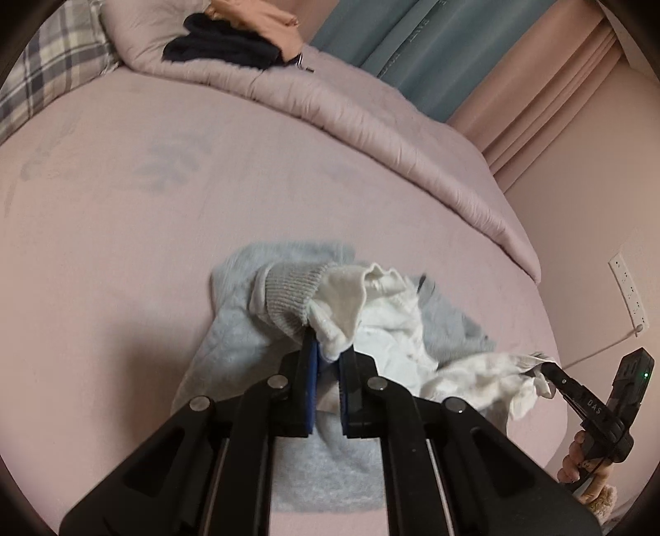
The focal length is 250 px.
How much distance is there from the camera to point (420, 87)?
0.979 metres

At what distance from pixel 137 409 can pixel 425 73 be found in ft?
4.847

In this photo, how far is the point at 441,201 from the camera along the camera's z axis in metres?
0.601

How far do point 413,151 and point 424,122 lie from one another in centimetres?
55.9

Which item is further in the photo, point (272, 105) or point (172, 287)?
point (272, 105)

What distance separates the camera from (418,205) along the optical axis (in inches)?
20.39

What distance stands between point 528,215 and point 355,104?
1419 millimetres

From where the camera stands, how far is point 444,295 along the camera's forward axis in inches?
14.72

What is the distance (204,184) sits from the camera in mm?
264

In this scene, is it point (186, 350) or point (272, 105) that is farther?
point (272, 105)

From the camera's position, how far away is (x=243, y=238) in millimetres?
251

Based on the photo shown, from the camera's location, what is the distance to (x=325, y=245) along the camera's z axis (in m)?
0.285

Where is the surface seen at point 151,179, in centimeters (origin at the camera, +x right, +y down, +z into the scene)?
(-20.8, -10.5, 22.6)

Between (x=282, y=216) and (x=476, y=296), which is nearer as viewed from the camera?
(x=282, y=216)

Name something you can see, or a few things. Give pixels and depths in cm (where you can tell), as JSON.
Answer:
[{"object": "wall socket", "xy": [626, 289]}, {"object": "pink bed sheet", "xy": [124, 247], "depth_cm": 17.6}, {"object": "small grey sweater", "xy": [234, 326]}, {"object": "ribbed grey cuff", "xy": [289, 292]}, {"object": "rolled pink duvet", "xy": [370, 123], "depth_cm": 48.8}]

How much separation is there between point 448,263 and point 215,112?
1.688 feet

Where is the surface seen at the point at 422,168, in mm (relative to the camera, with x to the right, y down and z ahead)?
(213, -239, 533)

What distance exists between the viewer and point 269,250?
0.795 ft
